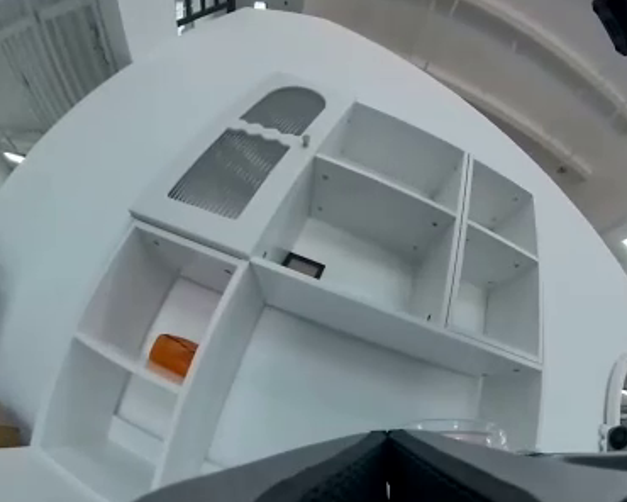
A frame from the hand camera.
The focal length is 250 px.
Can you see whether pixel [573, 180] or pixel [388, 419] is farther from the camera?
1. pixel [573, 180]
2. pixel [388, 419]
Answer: 1.
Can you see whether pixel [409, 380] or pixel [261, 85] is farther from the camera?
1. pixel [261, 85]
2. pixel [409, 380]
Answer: 1.
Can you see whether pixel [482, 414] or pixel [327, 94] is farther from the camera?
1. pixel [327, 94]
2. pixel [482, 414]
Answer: 1.
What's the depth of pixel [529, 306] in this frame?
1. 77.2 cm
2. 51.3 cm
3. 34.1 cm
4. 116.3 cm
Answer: 2.
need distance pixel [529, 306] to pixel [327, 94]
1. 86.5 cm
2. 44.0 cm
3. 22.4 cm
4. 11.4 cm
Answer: 1.
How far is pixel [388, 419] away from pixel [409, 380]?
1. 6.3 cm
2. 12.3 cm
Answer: 2.
